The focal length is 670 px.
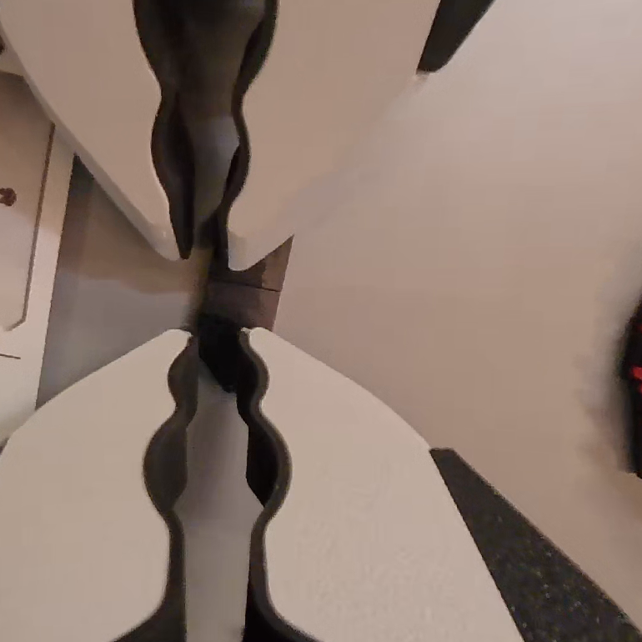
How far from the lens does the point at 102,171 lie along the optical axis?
114 mm

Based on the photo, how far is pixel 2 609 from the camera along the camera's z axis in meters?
0.065

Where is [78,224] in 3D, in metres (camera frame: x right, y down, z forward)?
(-0.053, -0.020, 0.140)

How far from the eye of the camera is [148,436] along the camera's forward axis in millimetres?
93

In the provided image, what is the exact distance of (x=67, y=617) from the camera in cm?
6.5

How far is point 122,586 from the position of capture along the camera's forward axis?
6.9cm

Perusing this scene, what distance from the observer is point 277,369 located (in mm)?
112

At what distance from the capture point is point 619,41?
0.162 metres

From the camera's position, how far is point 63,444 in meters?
0.090

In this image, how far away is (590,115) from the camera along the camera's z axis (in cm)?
16.3
